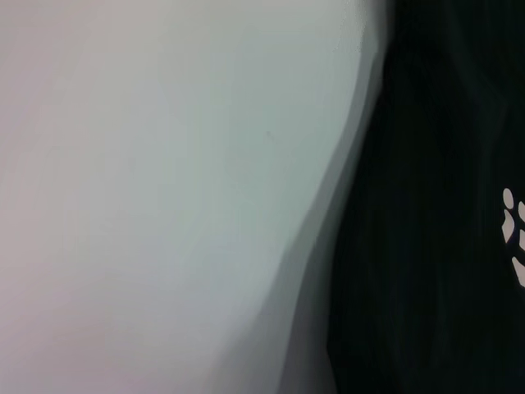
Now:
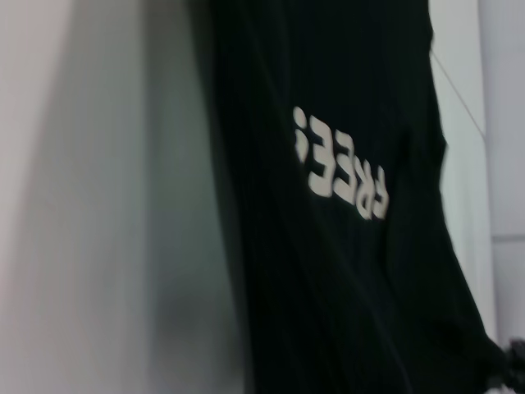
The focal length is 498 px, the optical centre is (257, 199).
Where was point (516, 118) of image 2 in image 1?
out of view
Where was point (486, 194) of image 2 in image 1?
out of view
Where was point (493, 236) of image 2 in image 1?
out of view
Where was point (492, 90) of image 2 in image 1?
out of view
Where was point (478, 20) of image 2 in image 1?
out of view
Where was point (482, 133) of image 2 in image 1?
out of view
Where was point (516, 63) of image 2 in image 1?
out of view
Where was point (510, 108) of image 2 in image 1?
out of view
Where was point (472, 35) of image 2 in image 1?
out of view
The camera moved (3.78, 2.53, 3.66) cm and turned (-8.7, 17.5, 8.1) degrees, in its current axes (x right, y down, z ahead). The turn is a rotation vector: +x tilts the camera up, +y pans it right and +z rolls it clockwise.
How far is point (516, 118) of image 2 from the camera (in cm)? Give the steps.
In image 1: out of view, so can't triangulate
Depth by eye: about 89.9 cm
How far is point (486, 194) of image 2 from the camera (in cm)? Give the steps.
In image 1: out of view, so can't triangulate
Depth by eye: about 90.1 cm
